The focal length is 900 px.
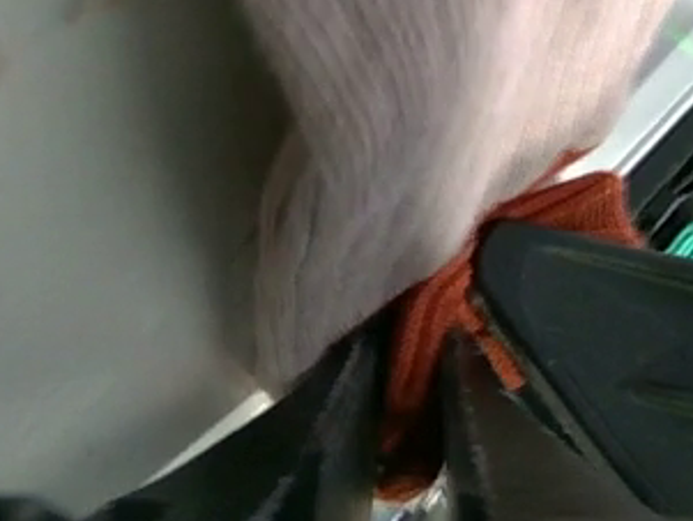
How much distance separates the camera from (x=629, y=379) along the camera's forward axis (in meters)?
0.149

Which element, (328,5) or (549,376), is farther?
(549,376)

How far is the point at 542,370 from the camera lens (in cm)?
14.7

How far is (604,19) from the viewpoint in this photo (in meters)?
0.126

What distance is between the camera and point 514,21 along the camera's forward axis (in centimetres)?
9.7

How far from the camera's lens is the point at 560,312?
0.150m

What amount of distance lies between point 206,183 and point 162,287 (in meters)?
0.013

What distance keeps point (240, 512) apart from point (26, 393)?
22 millimetres

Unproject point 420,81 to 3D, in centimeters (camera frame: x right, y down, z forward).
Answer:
(0.8, -1.8, 9.1)

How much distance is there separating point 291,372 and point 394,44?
6.2 cm

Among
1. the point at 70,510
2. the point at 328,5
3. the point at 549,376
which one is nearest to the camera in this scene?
the point at 328,5

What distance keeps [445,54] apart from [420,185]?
0.023 m

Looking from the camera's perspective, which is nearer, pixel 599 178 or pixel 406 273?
pixel 406 273

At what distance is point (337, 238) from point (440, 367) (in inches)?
1.59

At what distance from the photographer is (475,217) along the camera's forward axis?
14.9 cm

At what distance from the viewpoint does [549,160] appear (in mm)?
151

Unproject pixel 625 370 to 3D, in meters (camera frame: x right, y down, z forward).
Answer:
(0.047, 0.019, 0.149)

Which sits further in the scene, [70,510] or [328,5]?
[70,510]

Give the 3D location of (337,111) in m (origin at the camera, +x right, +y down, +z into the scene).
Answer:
(-0.001, -0.014, 0.087)

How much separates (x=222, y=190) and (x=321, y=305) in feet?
0.123

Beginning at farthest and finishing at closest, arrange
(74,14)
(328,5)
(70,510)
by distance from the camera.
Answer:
(70,510) > (328,5) > (74,14)

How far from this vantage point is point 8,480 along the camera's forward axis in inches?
3.62

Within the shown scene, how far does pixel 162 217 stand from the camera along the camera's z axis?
0.257ft
